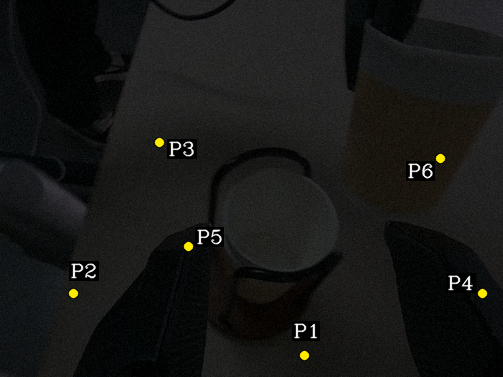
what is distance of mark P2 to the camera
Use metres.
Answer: 0.297
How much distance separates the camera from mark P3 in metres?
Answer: 0.382
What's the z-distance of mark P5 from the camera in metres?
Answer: 0.080
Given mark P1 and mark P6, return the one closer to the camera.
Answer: mark P6
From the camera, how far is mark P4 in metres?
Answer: 0.065
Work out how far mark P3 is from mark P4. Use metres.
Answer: 0.347
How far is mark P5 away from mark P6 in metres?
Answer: 0.155
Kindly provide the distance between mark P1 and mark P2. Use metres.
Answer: 0.180
